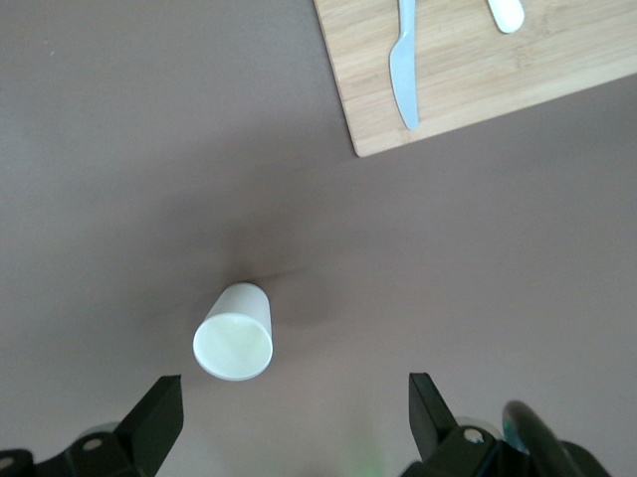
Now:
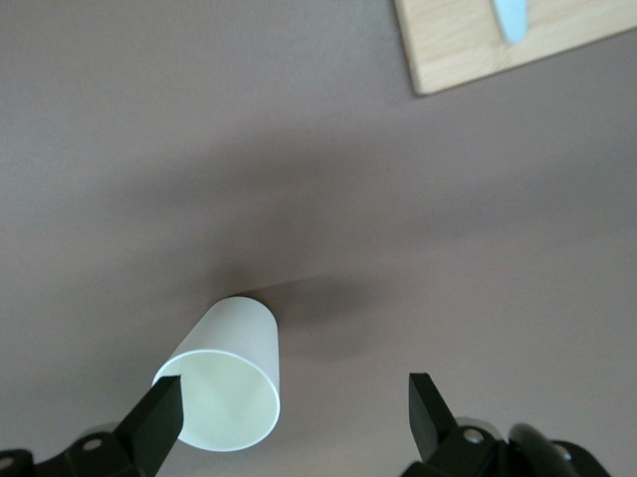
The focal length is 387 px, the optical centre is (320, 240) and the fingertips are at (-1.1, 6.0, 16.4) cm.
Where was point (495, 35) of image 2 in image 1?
[400, 124]
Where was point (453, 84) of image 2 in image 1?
[378, 151]
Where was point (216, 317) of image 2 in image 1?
[229, 296]
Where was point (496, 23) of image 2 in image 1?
[401, 117]
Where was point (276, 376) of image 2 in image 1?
[269, 332]
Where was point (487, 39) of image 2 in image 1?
[396, 126]
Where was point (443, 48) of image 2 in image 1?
[370, 131]
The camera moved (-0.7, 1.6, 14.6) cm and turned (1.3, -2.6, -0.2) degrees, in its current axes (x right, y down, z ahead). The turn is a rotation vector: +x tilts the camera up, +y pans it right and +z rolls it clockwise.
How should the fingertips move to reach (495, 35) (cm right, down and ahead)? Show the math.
Match in image 1: (400, 124)
Lens distortion: small
Without the rotation = (400, 124) rotated by (-1.3, 2.6, 0.2) degrees = (418, 133)
Shift in y = 133 - 35 = 98 px
Pixels from centre = 133 - 240 = -107 px
Depth = (focal length * move down - pixels from centre * move ahead) / shift = (387 * 1.6 - (-107) * 14.6) / 98 = (619.2 - (-1562.2)) / 98 = 2181.4 / 98 = 22.3 cm
Right of the camera ≈ 10.1 cm
Down from the camera ≈ -12.0 cm
Offset = (right, down, depth) - fingertips = (10.1, -12.0, 22.3) - (-1.1, 6.0, 16.4) = (11.2, -18.0, 5.9) cm
Between the fingers? no
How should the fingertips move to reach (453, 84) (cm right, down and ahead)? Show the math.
Match in image 1: (378, 151)
Lens distortion: small
Without the rotation = (378, 151) rotated by (-1.3, 2.6, 0.2) degrees = (396, 160)
Shift in y = 160 - 84 = 76 px
Pixels from centre = 160 - 240 = -80 px
Depth = (focal length * move down - pixels from centre * move ahead) / shift = (387 * 1.6 - (-80) * 14.6) / 76 = (619.2 - (-1168)) / 76 = 1787.2 / 76 = 23.5 cm
Right of the camera = (x - centre x) * depth / focal length = (453 - 320) * 23.5 / 387 = 8.1 cm
Down from the camera = (y - centre y) * depth / focal length = (84 - 240) * 23.5 / 387 = -9.5 cm
Offset = (right, down, depth) - fingertips = (8.1, -9.5, 23.5) - (-1.1, 6.0, 16.4) = (9.2, -15.5, 7.1) cm
Between the fingers? no
